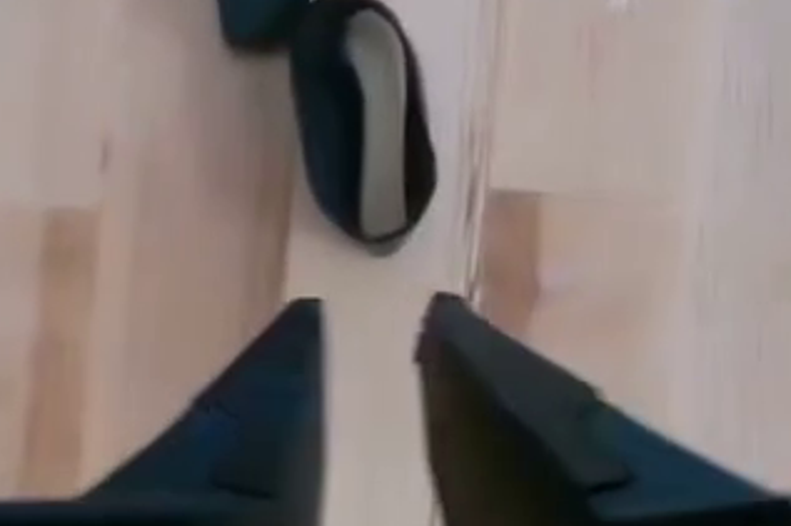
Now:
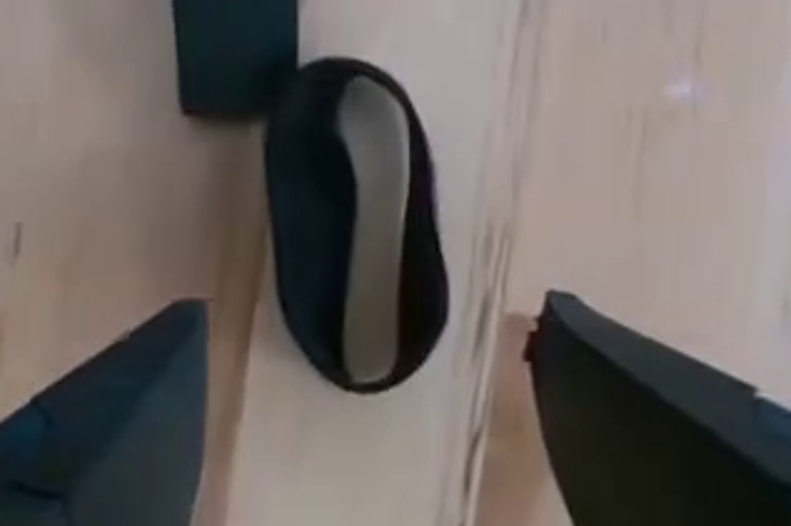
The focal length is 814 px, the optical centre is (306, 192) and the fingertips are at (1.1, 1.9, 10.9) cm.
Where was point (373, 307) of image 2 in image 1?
[382, 185]
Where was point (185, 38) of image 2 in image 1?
out of view
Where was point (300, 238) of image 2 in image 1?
[322, 138]
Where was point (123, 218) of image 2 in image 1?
[184, 131]
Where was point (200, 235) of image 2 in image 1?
[244, 139]
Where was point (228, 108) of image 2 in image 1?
[257, 44]
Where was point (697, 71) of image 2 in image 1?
out of view
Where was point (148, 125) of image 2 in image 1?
[198, 58]
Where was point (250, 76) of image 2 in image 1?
[273, 20]
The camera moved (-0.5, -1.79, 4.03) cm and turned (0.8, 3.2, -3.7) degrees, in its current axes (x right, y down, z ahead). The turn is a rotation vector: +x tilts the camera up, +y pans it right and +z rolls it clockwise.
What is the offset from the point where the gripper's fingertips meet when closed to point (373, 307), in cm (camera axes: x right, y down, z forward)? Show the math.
Match in image 1: (382, 185)
Lens distortion: small
Without the rotation = (382, 185) rotated by (-0.8, -3.2, 3.7) degrees = (336, 200)
Parallax in y = 200 - 307 = -107 px
Pixels from centre = 200 - 192 = 8 px
Depth = (focal length · move down - pixels from centre · move ahead) / parallax = (814 · (-1.79) - 8 · 4.03) / (-107) = (-1457.06 - 32.24) / (-107) = -1489.3 / (-107) = 13.9 cm
Right of the camera = (x - centre x) · depth / focal length = (373 - 306) · 13.9 / 814 = 1.1 cm
Down from the camera = (y - centre y) · depth / focal length = (307 - 192) · 13.9 / 814 = 2.0 cm
From the fingertips = (right, down, depth) - fingertips = (1.1, 2.0, 13.9) - (1.1, 1.9, 10.9) = (0.0, 0.1, 3.0) cm
If I closed now, would that point be between the fingertips? no
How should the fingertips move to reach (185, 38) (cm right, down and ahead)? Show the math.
Match in image 1: out of view, so can't triangulate
Estimated depth ≈ 13.0 cm
Right of the camera = (x - centre x) · depth / focal length = (185 - 306) · 13.0 / 814 = -1.9 cm
Down from the camera = (y - centre y) · depth / focal length = (38 - 192) · 13.0 / 814 = -2.5 cm
From the fingertips = (right, down, depth) - fingertips = (-1.9, -2.5, 13.0) - (1.1, 1.9, 10.9) = (-3.0, -4.4, 2.1) cm
If I closed now, would that point be between the fingertips? no
